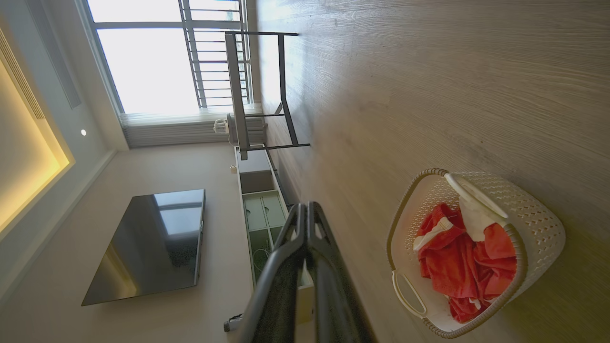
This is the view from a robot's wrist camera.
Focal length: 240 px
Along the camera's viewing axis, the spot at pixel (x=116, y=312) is 1.54 metres out.
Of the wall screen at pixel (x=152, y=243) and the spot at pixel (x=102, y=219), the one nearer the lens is the wall screen at pixel (x=152, y=243).
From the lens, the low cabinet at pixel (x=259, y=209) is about 1.85 metres away.
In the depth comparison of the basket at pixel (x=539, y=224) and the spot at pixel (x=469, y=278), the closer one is the basket at pixel (x=539, y=224).
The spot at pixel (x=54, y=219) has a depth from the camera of 2.19 metres.
